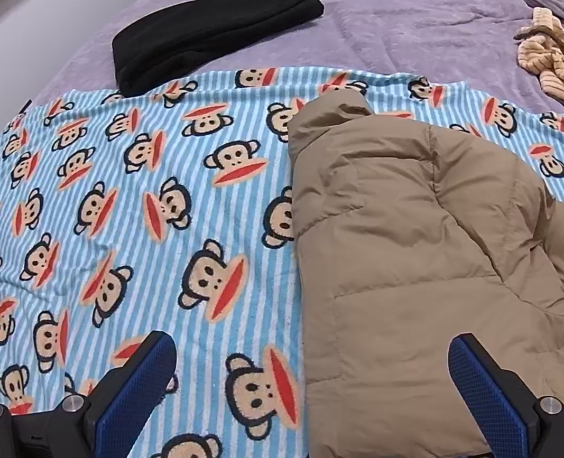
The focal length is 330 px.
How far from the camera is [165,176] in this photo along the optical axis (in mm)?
404

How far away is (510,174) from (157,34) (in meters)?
0.68

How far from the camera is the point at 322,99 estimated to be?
337mm

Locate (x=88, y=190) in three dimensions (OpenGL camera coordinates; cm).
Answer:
(-28.3, 5.7, -41.2)

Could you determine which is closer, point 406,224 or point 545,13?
point 406,224

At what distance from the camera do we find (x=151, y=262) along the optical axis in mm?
350

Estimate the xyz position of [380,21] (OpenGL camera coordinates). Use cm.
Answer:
(21.4, 47.8, -60.9)

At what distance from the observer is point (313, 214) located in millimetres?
276

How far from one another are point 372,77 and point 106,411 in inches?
20.84

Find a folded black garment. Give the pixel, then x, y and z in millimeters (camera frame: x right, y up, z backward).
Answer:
(212, 27), at (-143, 392, -538)

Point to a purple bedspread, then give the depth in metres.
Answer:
(390, 1), 0.675 metres

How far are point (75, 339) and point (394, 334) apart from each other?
1.104ft

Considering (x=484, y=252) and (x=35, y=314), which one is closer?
(x=484, y=252)

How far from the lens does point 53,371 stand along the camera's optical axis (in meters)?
0.29

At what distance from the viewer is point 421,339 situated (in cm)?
18.5

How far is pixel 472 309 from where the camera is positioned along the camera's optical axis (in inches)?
7.45

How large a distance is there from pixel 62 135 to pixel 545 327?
722mm

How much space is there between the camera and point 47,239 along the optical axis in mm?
383
